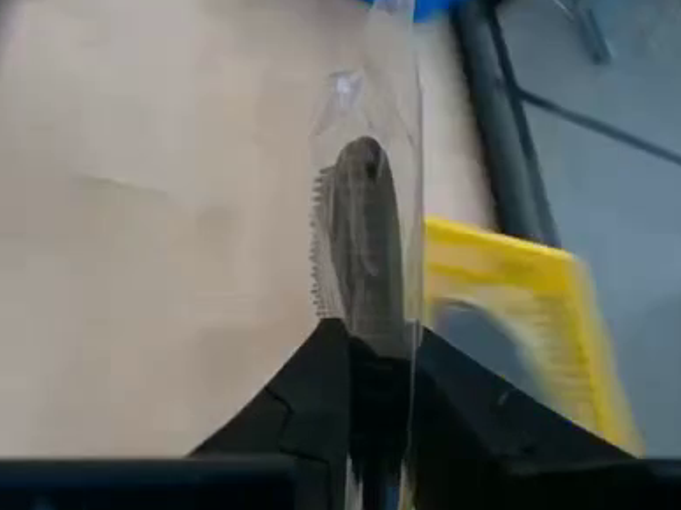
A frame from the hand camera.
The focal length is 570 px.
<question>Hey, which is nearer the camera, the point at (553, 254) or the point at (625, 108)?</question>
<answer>The point at (553, 254)</answer>
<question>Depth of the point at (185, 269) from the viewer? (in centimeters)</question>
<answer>About 25.8 cm</answer>
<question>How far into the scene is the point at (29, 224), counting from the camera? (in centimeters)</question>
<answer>About 23.2 cm</answer>
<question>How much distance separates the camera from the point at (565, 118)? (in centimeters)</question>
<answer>About 201.7 cm</answer>
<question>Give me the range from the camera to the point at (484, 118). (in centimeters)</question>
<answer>About 41.5 cm</answer>
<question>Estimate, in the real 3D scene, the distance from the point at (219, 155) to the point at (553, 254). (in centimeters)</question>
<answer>About 17.6 cm</answer>
